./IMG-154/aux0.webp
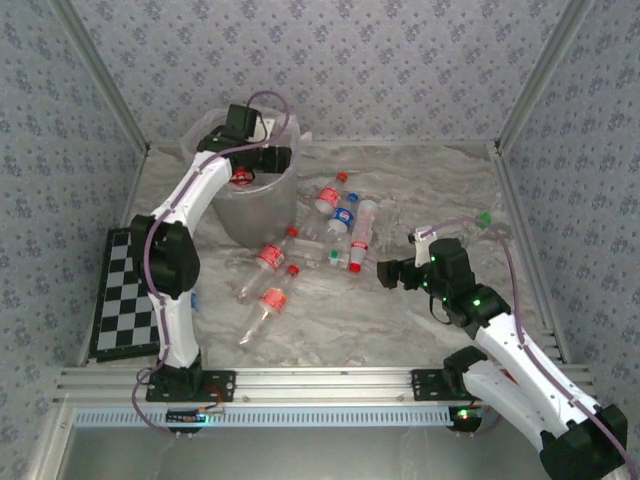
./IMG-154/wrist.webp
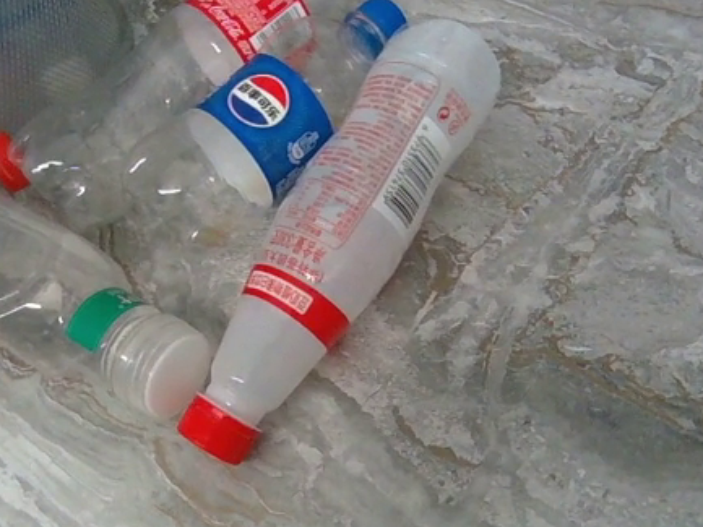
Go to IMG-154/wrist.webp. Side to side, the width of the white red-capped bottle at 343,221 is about 54 millimetres.
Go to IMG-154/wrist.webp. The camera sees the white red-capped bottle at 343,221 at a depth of 248 millimetres.
